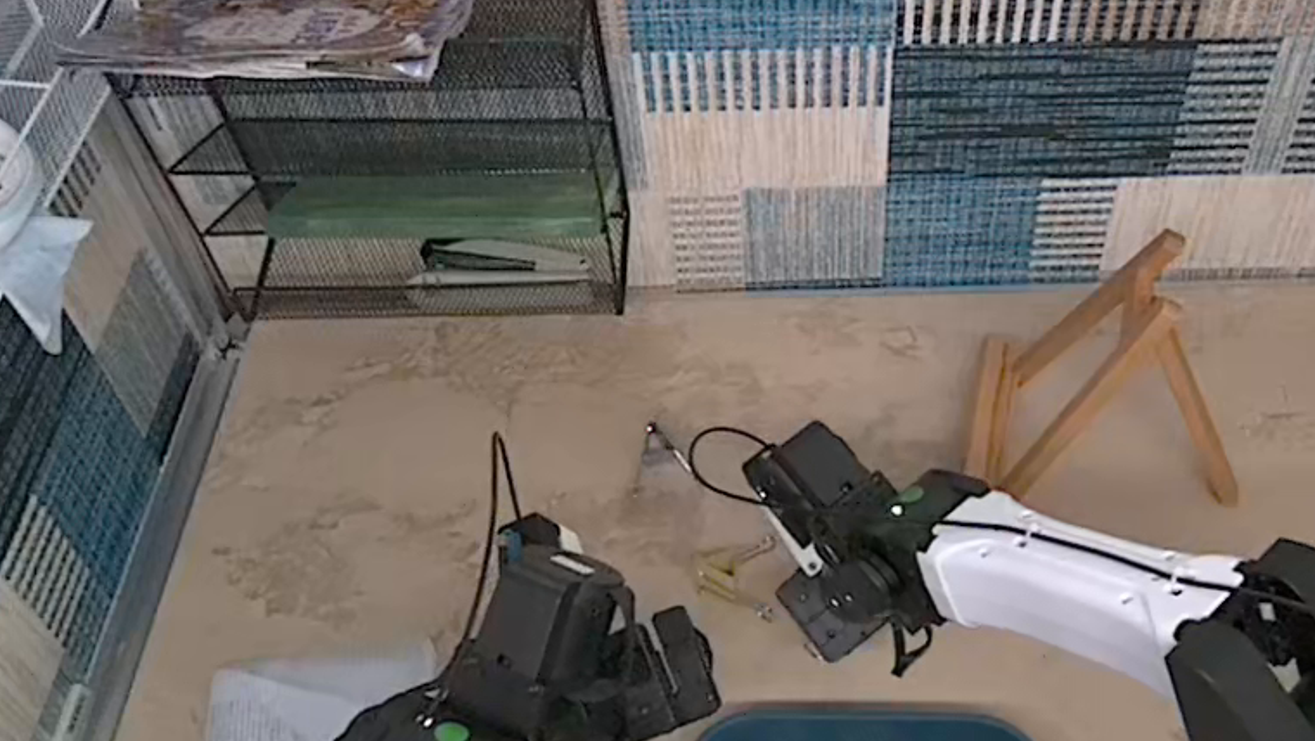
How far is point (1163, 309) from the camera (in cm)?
87.3
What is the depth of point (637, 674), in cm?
75.6
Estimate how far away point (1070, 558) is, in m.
0.65
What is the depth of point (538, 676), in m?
0.64
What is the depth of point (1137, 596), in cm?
60.8
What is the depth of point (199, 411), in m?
1.21
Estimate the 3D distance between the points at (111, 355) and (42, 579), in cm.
20.3
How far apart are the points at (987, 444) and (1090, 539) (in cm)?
40.0
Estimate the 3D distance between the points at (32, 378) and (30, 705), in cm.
24.1
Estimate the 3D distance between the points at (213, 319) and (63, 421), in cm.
23.6
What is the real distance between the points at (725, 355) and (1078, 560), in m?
0.59
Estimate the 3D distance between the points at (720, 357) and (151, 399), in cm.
50.1
